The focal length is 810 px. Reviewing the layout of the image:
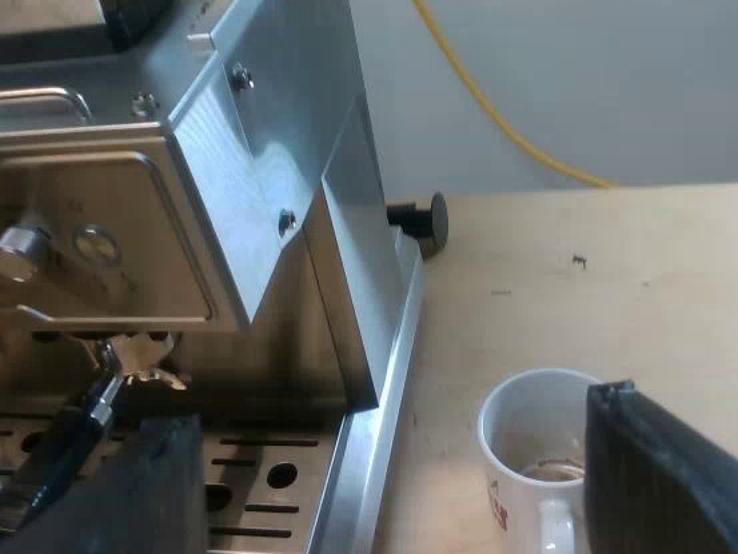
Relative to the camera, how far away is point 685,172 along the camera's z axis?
122.2 centimetres

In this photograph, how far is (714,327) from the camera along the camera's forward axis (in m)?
0.60

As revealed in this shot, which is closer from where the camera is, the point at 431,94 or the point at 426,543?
the point at 426,543

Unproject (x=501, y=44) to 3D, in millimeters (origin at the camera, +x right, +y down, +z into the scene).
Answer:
(189, -332, 1168)

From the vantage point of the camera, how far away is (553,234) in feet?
2.36

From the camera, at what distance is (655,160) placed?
122.1cm

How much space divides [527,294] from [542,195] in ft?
0.45

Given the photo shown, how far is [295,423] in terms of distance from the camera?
1.742 ft

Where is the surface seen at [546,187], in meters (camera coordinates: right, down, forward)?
(0.284, -0.143, 1.305)

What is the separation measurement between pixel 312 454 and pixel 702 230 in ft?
1.29

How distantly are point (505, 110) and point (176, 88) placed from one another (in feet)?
3.25

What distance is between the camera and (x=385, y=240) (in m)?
0.57

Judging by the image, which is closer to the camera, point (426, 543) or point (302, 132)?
point (302, 132)

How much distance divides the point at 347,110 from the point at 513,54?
752 millimetres

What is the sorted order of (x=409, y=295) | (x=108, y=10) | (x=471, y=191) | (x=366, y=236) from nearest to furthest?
(x=108, y=10), (x=366, y=236), (x=409, y=295), (x=471, y=191)

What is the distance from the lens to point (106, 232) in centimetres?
32.0

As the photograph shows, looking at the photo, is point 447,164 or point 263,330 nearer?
point 263,330

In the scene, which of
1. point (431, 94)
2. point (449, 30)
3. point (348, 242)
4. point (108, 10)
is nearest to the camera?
point (108, 10)

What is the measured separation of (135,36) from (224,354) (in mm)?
239

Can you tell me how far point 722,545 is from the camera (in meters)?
0.08

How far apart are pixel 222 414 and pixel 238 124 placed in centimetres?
26.5

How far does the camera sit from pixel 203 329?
34.8cm

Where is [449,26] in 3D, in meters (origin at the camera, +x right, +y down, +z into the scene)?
(0.115, -0.360, 1.170)
